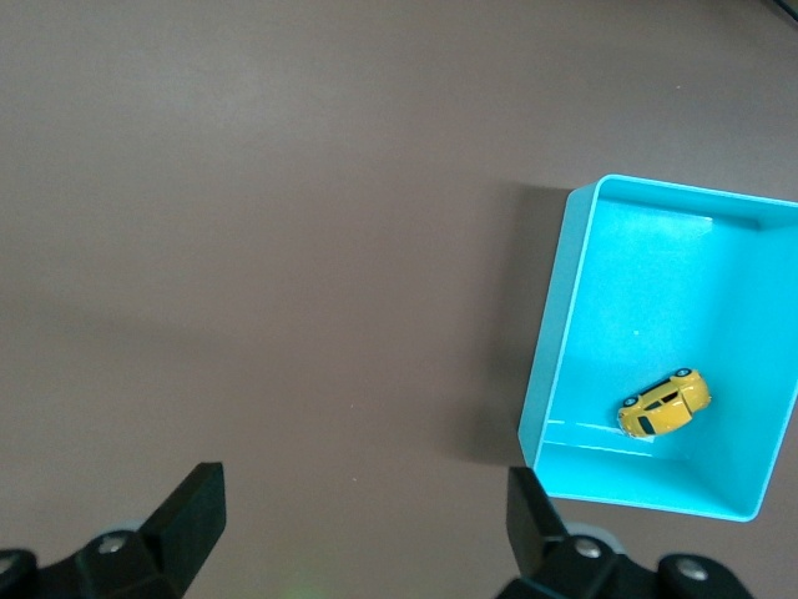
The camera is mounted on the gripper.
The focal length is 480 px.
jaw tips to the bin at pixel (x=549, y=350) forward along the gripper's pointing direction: 33.0 centimeters
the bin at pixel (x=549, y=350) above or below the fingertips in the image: above
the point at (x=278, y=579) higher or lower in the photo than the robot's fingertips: lower
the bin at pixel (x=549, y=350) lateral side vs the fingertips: right
